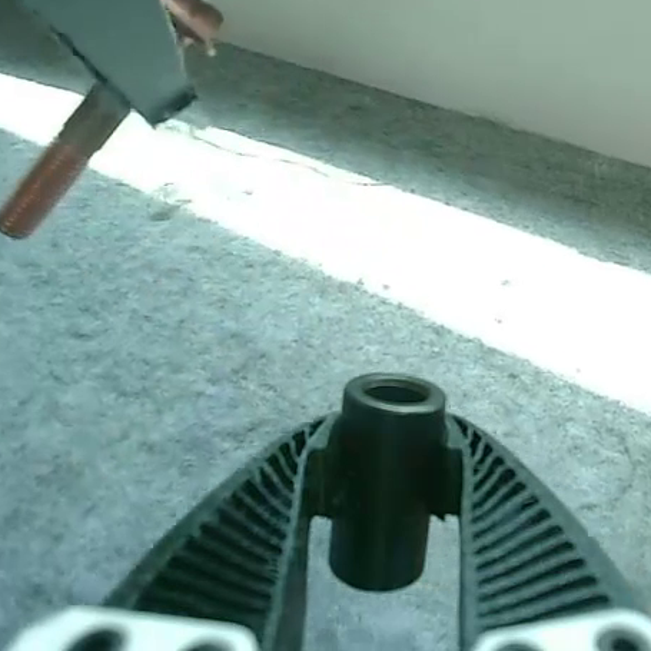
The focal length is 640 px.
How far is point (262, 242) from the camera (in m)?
0.347
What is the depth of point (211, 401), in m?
0.262
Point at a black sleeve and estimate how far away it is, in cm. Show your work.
Pixel: (388, 495)
Edge pixels: (387, 374), (387, 591)
Apparent size = 591 - 374 = 217 px
Actual size ≈ 4.1 cm
Depth = focal length · actual size / apparent size = 640 · 4.1 / 217 = 12.1 cm
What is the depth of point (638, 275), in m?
0.353
